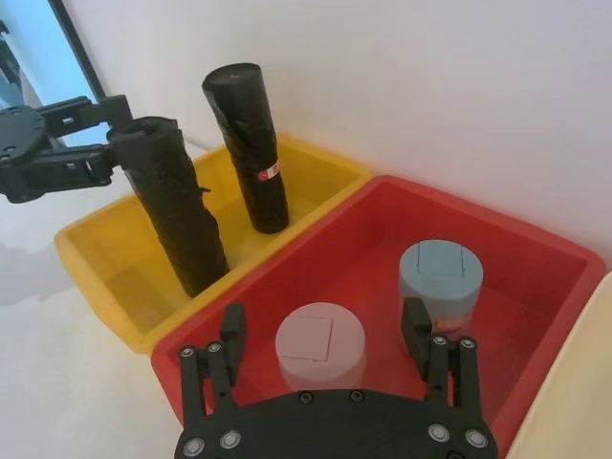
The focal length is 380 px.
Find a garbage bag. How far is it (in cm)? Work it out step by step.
Position in the image: (177, 205)
Endpoints: (148, 215), (201, 188)
Span in pixels = sqrt((201 - 148)^2 + (215 - 188)^2) = 59 px
True span ≈ 4.3 cm
Depth = focal length * true span / span in pixels = 380 * 4.3 / 59 = 27.7 cm
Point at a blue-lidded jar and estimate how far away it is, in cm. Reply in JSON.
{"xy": [440, 277], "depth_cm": 22.3}
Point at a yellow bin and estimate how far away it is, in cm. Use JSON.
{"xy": [97, 288], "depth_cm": 27.1}
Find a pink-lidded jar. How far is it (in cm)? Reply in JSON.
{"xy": [320, 345], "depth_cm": 19.9}
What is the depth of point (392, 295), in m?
0.31
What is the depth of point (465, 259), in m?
0.23
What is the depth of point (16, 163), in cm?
19.1
